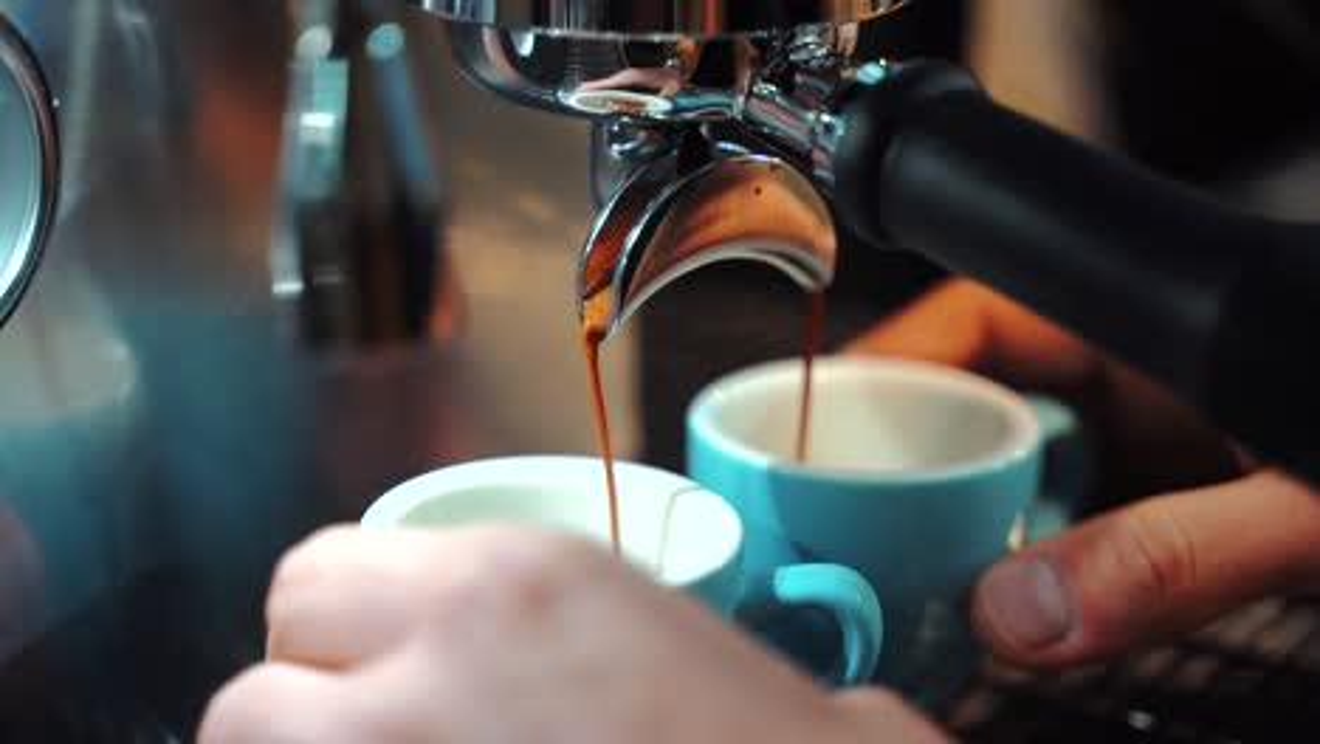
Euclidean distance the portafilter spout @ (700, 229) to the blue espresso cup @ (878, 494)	10.2 centimeters
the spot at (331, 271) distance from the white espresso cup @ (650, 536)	12.5 centimeters
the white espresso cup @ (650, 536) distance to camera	47.4 centimeters
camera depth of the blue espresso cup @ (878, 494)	51.9 centimeters
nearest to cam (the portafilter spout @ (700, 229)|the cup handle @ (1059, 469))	the portafilter spout
